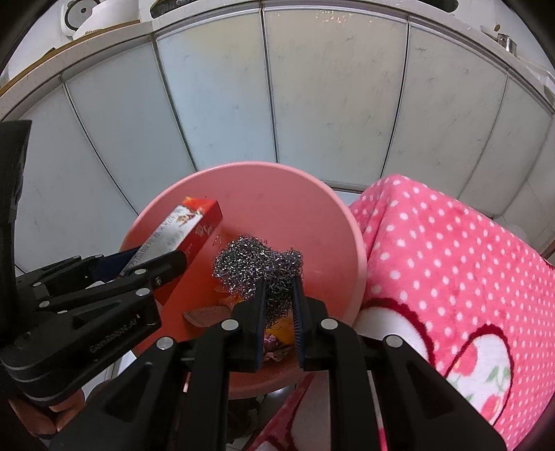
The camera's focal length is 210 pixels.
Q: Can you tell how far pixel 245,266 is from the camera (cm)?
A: The distance between the lens and pixel 245,266 is 14.1 centimeters.
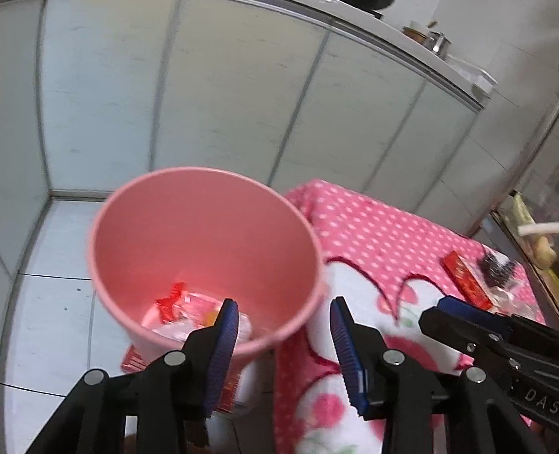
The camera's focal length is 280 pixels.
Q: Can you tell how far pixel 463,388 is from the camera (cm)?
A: The distance between the lens and pixel 463,388 is 5.8 centimeters.
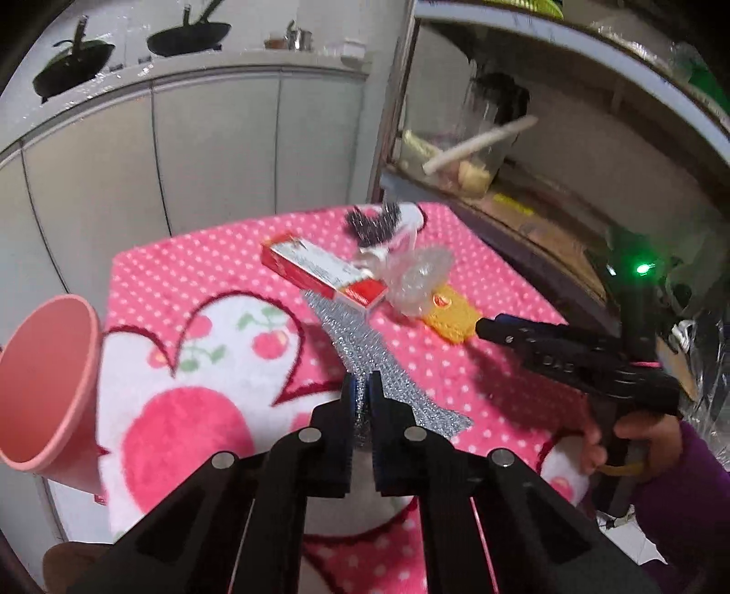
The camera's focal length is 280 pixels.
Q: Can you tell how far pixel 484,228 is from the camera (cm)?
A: The distance between the lens and pixel 484,228 is 44.2 centimeters.
